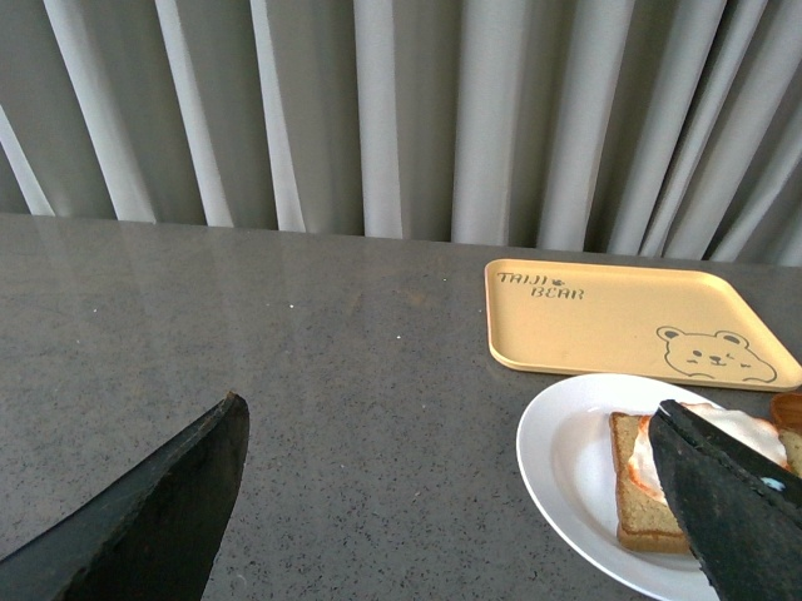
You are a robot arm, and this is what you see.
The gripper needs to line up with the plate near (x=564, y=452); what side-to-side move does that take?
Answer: 120 mm to the right.
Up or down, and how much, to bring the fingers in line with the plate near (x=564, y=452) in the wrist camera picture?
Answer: 225 mm down.
